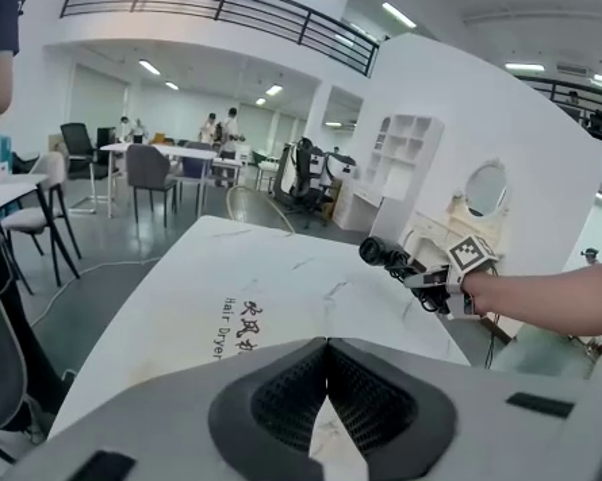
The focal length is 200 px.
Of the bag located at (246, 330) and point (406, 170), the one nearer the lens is the bag located at (246, 330).
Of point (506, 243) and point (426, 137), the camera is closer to point (506, 243).
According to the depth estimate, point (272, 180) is 4.15 metres from the camera.
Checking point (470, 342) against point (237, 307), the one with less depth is point (237, 307).
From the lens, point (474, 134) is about 1.75 metres away.
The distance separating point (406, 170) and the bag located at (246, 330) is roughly 3.09 metres.
